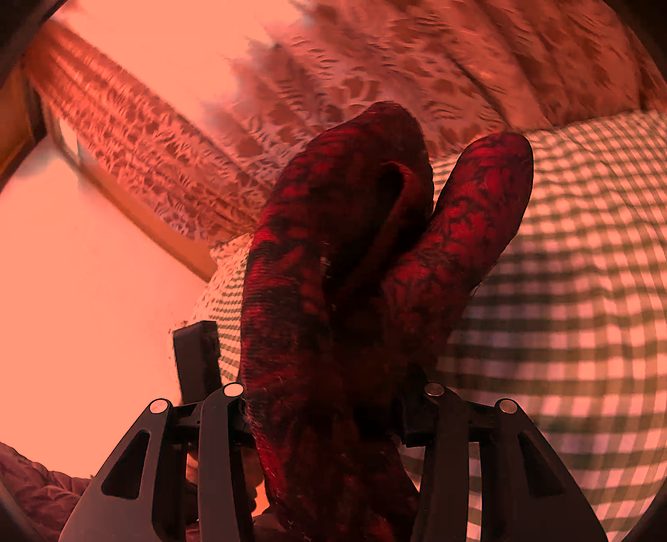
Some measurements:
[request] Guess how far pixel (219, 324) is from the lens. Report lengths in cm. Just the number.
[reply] 71.2
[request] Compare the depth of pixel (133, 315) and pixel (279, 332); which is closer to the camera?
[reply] pixel (279, 332)
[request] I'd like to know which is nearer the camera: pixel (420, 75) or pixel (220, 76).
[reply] pixel (420, 75)
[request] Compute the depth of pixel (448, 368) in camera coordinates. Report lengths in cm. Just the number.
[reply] 20.9
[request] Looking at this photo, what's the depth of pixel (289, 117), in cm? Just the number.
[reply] 46.5
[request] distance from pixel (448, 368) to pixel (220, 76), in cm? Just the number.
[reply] 66.1
